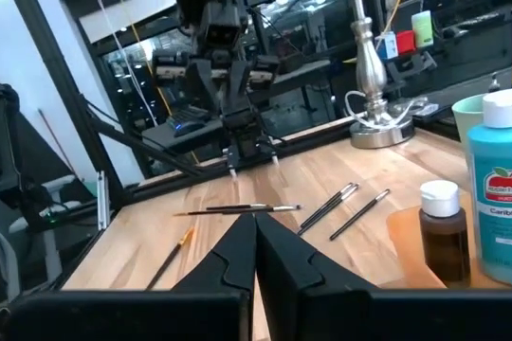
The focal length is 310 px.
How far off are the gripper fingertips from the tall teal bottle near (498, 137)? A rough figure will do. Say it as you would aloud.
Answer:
twenty-two centimetres
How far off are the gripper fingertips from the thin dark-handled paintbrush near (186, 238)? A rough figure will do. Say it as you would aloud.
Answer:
forty-four centimetres
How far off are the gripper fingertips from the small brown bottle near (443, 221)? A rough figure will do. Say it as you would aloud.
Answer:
twenty-two centimetres
